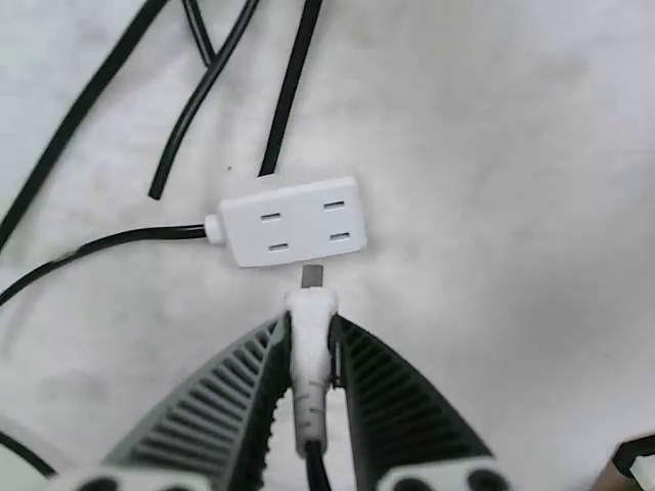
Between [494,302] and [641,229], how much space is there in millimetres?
65

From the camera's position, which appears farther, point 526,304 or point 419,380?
point 526,304

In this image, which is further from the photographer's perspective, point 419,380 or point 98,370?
point 98,370

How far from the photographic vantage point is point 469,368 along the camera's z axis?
218 millimetres

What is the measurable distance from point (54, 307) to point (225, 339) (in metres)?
0.067

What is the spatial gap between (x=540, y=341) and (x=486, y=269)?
52mm

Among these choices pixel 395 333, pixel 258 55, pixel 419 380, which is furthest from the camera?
pixel 395 333

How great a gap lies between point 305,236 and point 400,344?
7.1 centimetres

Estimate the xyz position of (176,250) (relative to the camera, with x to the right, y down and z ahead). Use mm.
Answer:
(-54, 3, 174)

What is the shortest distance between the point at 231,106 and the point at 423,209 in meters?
0.079

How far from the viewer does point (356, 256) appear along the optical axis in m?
0.183

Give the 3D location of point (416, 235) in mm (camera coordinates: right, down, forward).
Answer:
(38, -2, 182)

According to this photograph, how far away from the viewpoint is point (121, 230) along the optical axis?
17.0 centimetres

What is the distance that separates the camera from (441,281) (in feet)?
0.635

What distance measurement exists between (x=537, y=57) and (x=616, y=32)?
0.027 metres

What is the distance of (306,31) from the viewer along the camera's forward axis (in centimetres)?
14.5

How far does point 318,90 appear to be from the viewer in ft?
0.499

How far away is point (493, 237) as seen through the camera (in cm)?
18.7

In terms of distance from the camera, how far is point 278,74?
0.488 ft

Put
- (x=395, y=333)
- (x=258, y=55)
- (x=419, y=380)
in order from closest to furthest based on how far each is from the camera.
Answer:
1. (x=419, y=380)
2. (x=258, y=55)
3. (x=395, y=333)

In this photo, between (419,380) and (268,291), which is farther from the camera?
(268,291)

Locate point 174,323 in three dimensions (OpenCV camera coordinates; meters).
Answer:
(-0.060, 0.034, 0.190)

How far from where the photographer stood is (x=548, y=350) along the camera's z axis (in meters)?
0.218
